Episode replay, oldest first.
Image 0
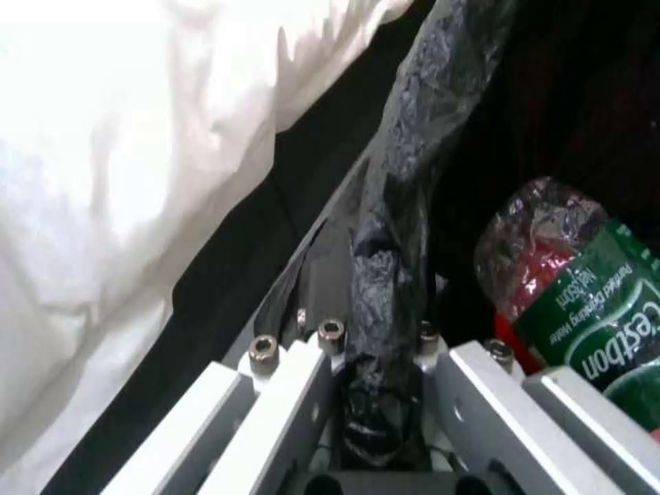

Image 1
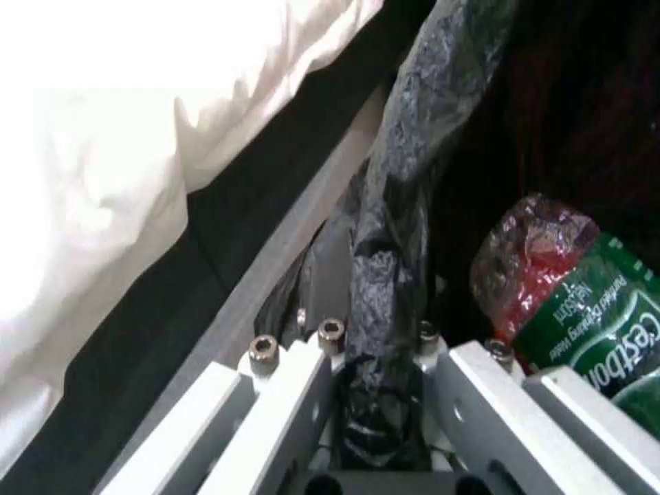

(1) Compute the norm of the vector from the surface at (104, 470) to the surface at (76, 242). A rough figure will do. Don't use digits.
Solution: Eight inches
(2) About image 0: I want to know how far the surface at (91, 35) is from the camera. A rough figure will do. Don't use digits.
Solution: Nine inches
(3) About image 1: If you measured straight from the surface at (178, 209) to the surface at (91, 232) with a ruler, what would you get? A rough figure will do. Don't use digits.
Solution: Three inches
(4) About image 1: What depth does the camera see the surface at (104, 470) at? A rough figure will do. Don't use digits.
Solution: Thirteen inches
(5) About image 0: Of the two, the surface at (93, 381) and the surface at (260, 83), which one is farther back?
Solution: The surface at (260, 83)
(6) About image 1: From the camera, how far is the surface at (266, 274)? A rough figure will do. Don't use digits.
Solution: Eighteen inches
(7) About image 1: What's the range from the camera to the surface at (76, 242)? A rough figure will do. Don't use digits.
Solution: Ten inches
